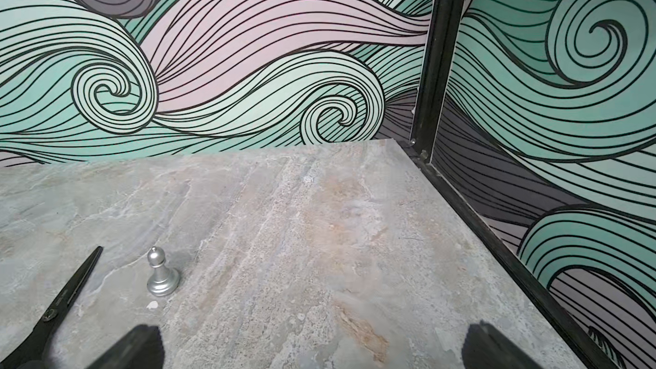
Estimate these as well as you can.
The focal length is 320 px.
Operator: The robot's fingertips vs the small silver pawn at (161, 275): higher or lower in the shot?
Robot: The robot's fingertips are lower in the shot.
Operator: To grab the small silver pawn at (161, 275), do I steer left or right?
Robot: To reach the small silver pawn at (161, 275), the hand has to go left.
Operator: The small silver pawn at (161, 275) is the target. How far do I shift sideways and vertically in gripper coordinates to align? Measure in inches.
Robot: Aligning the claw with the small silver pawn at (161, 275) in the gripper's frame takes 4.9 in to the left and 4.4 in down.
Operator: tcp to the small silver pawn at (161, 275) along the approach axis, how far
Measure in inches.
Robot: The axial distance from the jaws to the small silver pawn at (161, 275) is 5.3 in.
